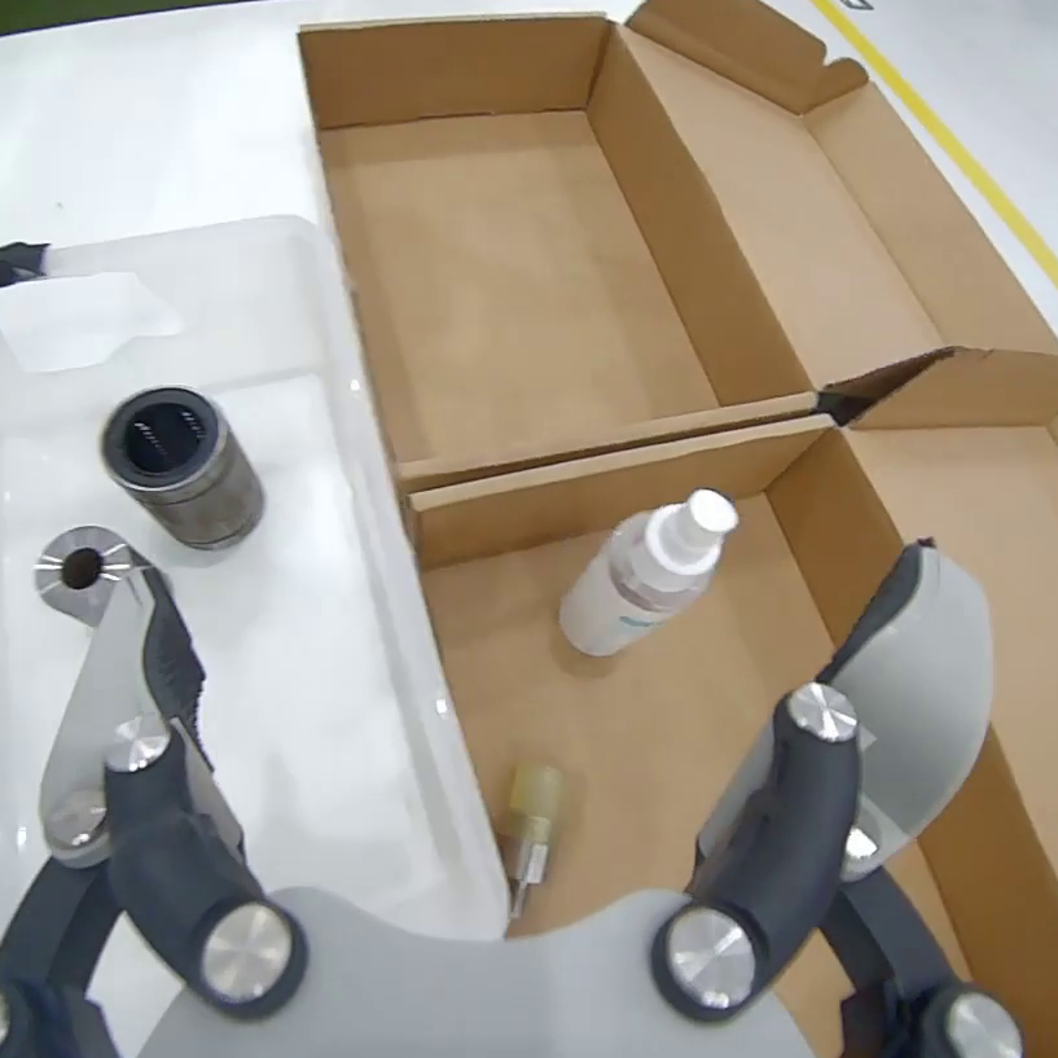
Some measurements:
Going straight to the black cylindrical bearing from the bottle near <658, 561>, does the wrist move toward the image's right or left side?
left
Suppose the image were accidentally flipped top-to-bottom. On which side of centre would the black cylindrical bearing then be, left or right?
left
